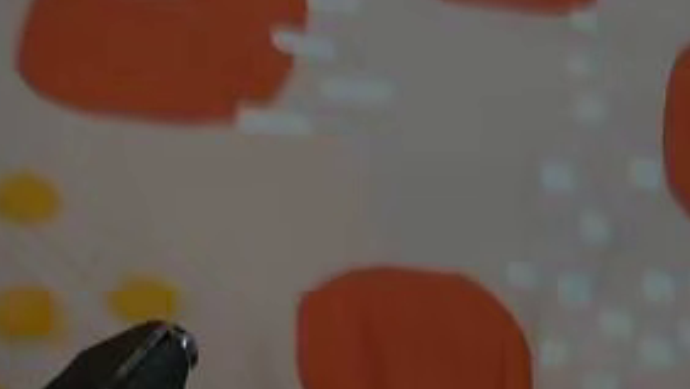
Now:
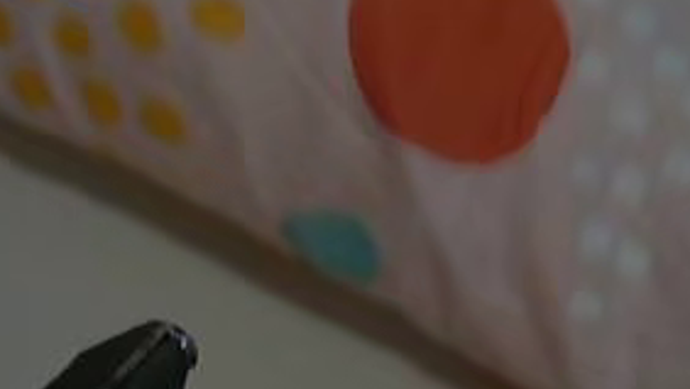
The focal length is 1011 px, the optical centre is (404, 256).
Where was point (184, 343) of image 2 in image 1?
on the gripper
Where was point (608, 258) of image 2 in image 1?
out of view
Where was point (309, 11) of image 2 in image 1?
[251, 384]
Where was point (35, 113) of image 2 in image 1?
out of view
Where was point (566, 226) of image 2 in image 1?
out of view
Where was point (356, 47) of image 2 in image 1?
out of view
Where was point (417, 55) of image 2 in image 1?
out of view
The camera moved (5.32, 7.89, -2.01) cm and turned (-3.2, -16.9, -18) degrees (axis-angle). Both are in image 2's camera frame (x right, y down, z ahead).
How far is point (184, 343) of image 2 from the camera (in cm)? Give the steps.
In image 1: it moves with the camera, so can't triangulate
Depth ≈ 11.3 cm
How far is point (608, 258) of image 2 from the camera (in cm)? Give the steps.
In image 1: out of view, so can't triangulate
Depth ≈ 24.9 cm
